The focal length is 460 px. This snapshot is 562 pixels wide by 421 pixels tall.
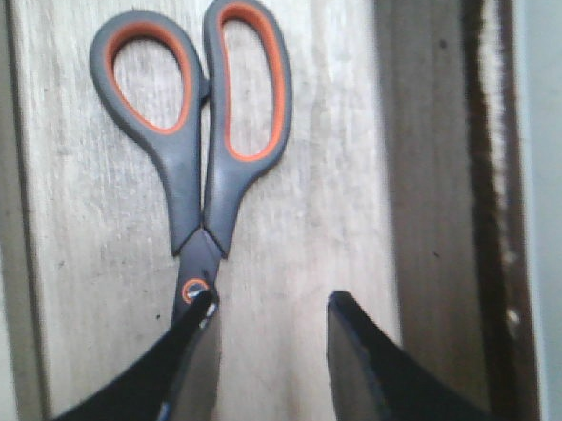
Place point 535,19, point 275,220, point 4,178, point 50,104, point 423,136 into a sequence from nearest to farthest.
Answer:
point 535,19 → point 4,178 → point 50,104 → point 275,220 → point 423,136

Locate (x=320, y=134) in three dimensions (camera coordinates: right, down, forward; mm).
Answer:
(18, -34, 208)

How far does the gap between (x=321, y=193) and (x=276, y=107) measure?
1.68 inches

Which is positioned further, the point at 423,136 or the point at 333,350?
the point at 423,136

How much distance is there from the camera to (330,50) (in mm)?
209

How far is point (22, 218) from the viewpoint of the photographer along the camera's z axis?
16.8cm

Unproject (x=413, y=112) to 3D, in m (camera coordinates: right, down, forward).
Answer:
(0.064, -0.047, 0.222)

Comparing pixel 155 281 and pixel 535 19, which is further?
pixel 155 281

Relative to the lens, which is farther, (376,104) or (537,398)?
(376,104)

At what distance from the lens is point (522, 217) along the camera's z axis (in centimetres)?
13.0

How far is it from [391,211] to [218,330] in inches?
5.04

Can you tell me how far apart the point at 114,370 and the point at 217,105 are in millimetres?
108

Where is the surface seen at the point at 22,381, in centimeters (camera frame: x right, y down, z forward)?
(-8.0, 5.3, 14.8)

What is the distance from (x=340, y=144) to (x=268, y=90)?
0.041 metres

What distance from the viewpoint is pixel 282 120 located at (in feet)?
0.636

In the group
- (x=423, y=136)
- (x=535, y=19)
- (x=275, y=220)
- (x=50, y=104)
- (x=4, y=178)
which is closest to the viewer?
(x=535, y=19)

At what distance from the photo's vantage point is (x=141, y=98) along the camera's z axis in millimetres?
185

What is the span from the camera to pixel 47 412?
167 mm

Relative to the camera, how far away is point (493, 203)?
0.134 meters

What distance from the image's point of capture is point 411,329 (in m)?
0.213

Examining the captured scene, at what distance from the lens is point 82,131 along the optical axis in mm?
177

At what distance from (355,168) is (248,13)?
8.1 centimetres

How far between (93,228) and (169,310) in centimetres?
4.3
